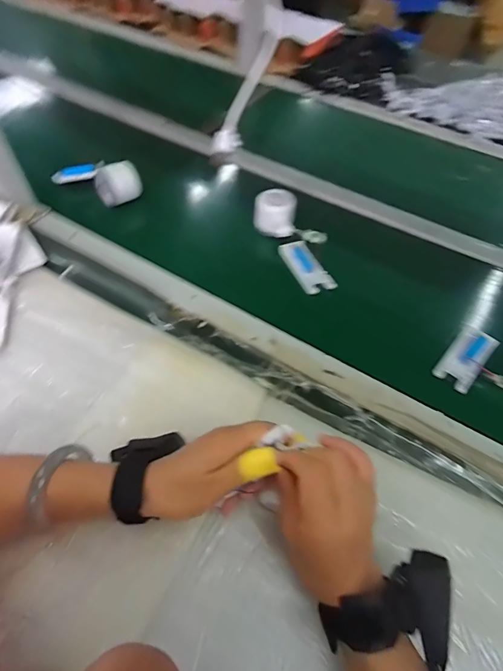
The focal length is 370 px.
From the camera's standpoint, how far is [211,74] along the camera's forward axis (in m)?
0.804

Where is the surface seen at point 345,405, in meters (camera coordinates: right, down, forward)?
(0.111, 0.082, 0.437)

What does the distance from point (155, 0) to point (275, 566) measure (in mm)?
1385

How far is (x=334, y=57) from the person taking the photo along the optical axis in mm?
944

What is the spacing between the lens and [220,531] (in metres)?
0.353

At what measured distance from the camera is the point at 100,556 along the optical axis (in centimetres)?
33.8

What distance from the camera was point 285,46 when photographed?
36.47 inches

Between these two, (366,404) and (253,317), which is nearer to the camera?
(366,404)

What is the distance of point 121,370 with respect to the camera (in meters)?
0.443

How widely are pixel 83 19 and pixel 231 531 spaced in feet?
4.622

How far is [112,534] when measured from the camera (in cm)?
34.6

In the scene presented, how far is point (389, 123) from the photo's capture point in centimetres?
82.6

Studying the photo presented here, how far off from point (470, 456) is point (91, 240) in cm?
59.3

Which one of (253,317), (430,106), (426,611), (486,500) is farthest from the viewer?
(430,106)

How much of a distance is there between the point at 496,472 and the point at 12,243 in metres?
0.673

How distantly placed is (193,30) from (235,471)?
3.905 feet

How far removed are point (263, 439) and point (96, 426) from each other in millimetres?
205

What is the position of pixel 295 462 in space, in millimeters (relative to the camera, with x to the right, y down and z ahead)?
(34, 96, 281)

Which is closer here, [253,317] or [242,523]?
[242,523]

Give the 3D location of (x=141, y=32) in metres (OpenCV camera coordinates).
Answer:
(-0.324, -0.895, 1.096)

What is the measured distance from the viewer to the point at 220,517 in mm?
358

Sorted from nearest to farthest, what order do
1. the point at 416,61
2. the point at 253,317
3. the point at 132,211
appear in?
the point at 253,317, the point at 132,211, the point at 416,61

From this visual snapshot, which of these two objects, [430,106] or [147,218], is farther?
[430,106]
